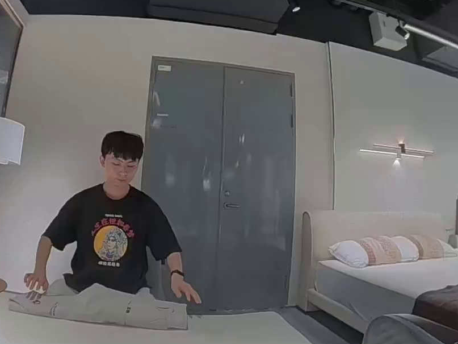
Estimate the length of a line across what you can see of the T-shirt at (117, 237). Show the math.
Real span ≈ 50.1 cm
Edge pixels: (72, 259), (164, 215)
Span in the image = √((164 − 72)² + (259 − 215)²) = 102 px
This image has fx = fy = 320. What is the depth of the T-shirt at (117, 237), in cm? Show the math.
Distance from the camera = focal length × real span ÷ span in the image = 320 × 50.1 ÷ 102 = 157.2 cm
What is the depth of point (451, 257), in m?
2.356
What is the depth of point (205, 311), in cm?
274.4
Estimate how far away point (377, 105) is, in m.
3.187
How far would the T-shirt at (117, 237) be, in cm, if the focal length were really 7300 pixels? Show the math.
Distance from the camera = focal length × real span ÷ span in the image = 7300 × 50.1 ÷ 102 = 3585.6 cm
